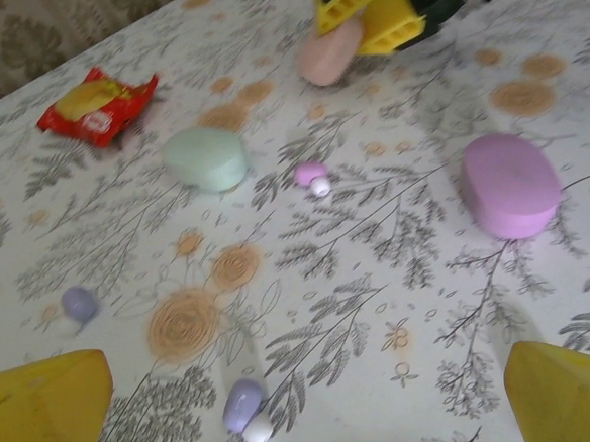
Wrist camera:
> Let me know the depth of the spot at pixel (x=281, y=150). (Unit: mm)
approx. 281 millimetres
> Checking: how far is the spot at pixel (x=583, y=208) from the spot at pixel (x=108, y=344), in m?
approx. 0.263 metres
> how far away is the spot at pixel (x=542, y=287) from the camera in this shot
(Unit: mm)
approx. 182 millimetres
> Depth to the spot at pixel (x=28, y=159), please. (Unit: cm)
approx. 34.3 centimetres
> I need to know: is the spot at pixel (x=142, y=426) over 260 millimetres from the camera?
no
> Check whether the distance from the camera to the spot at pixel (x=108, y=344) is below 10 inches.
yes
